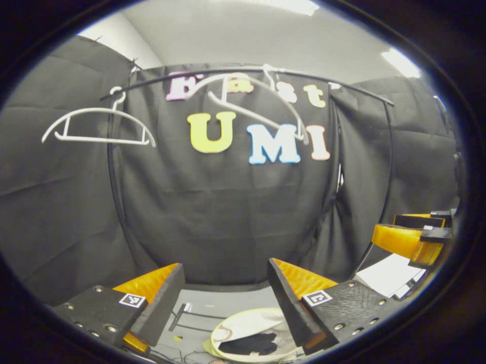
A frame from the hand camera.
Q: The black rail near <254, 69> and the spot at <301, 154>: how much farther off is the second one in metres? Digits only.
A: 0.350
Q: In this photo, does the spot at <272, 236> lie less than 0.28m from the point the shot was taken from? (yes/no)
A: no
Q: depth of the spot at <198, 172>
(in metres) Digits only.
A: 0.602
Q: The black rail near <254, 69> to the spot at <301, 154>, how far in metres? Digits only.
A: 0.448
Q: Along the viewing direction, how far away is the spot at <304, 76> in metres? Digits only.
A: 0.312
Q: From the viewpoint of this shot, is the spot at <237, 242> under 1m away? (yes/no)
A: yes
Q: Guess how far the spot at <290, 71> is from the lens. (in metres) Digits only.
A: 0.307
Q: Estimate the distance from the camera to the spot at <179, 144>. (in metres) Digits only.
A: 0.573
